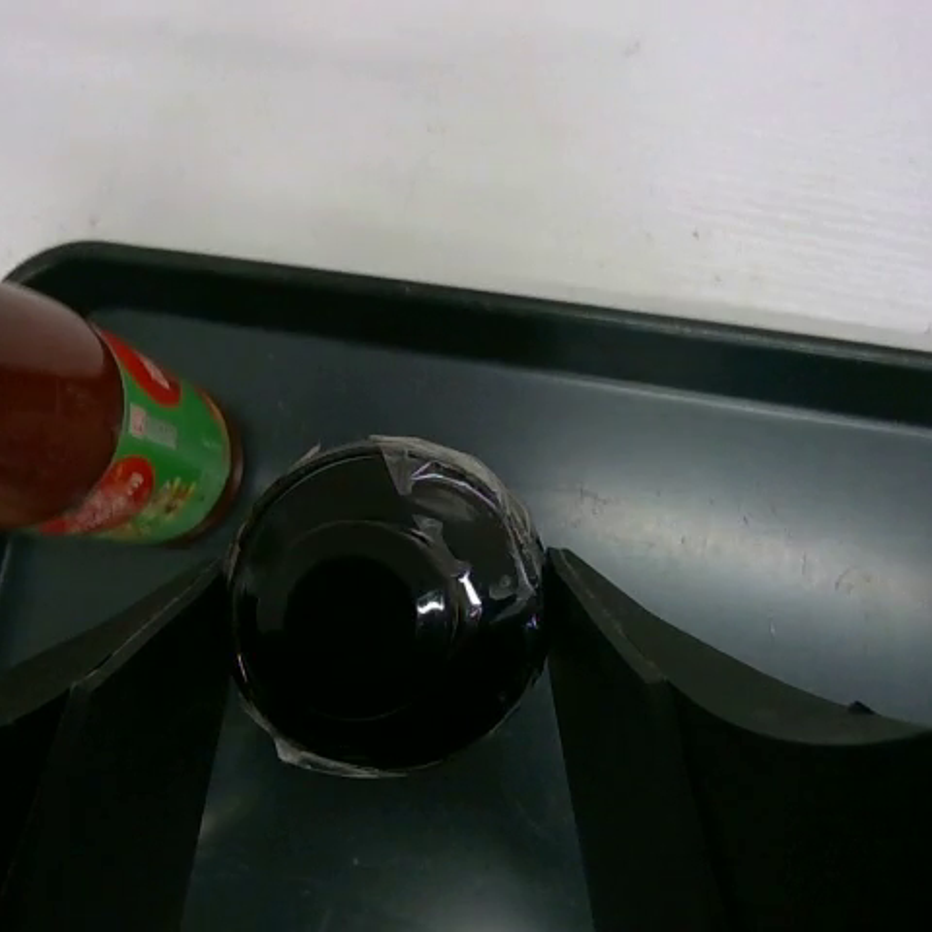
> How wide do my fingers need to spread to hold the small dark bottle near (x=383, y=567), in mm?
55 mm.
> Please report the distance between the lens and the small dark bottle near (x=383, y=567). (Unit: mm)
123 mm.
